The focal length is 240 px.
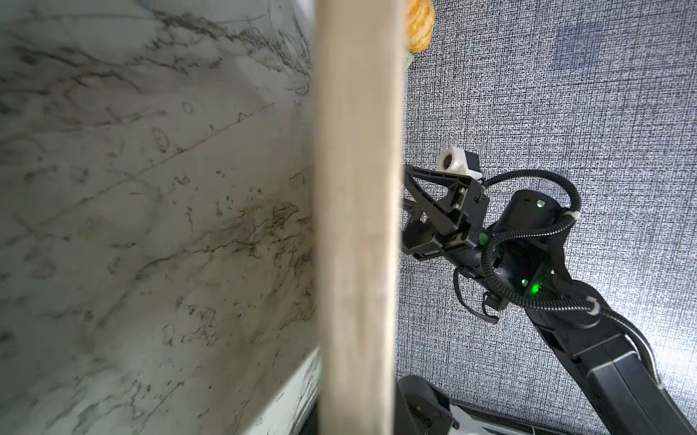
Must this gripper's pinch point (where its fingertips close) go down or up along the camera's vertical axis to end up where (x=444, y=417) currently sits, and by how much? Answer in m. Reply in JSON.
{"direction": "down", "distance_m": 0.145}

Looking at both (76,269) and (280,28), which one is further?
(280,28)

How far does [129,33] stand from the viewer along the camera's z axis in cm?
9.2

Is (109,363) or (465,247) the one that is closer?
(109,363)

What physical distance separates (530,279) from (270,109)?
11.55 inches

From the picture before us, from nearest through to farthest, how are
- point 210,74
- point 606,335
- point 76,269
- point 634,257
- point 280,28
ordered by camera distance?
point 76,269, point 210,74, point 280,28, point 606,335, point 634,257

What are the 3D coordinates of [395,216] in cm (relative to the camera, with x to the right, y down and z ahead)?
(0.9, -0.1, 5.2)

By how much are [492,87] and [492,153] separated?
0.120 meters

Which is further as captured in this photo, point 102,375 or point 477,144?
point 477,144

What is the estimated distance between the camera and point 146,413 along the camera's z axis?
0.354 feet

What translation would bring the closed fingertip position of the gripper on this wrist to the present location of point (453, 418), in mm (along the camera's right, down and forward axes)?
(105, 149, 168)

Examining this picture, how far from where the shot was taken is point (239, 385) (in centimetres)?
16.2

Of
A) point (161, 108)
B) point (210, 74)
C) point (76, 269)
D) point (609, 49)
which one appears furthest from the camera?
point (609, 49)

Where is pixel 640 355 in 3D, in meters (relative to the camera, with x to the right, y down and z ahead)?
(0.265, 0.116, 0.225)

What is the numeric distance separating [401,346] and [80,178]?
26.73 inches

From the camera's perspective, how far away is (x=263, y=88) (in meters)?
0.163

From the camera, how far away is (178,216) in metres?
0.115

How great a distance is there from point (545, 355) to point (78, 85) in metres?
0.761

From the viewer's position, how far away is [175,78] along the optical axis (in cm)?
10.9

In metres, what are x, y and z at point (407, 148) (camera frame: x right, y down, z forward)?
(0.118, -0.157, 0.552)

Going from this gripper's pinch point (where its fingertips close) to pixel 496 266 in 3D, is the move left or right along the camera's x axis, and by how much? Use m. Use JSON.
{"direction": "right", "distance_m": 0.156}

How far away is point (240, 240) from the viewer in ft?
0.504

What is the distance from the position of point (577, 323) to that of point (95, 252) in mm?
353

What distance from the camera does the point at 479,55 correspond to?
18.91 inches

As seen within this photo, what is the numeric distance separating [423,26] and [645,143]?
17.08 inches

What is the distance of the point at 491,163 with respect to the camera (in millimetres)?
506

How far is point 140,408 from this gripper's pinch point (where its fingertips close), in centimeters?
9.8
